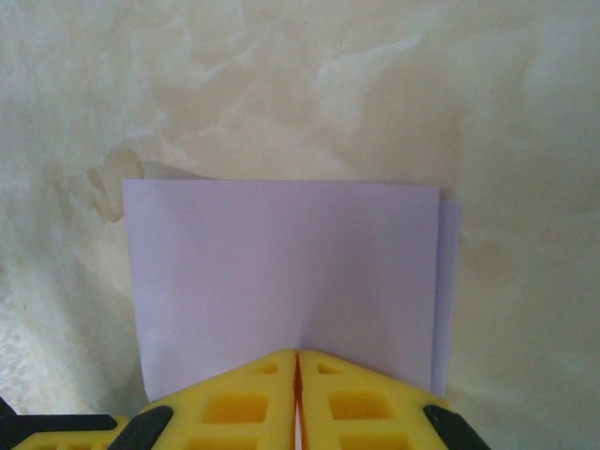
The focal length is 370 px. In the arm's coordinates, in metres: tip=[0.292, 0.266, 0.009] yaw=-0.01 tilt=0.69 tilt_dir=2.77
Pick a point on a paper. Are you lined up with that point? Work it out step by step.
Paper: pixel (248, 269)
Spot straight below the gripper: (302, 368)
Error right in the picture ≈ -0.016 m
Error up in the picture ≈ 0.024 m
Picture right, in the arm's axes = (cos(yaw), sin(yaw)) = (cos(-0.01), sin(-0.01)) = (1.000, -0.010)
Picture up, in the arm's axes = (-sin(yaw), cos(yaw)) = (0.010, 1.000)
Move = error right × picture right + error up × picture up = -0.016 × (1.000, -0.010) + 0.024 × (0.010, 1.000) = (-0.016, 0.024) m
Target = tip + move = (0.292, 0.266) + (-0.016, 0.024) = (0.276, 0.290) m
Distance to move = √((-0.016)² + 0.024²) = 0.029 m
Lined up (within 0.02 m)? 0.029 ≥ 0.02, so no
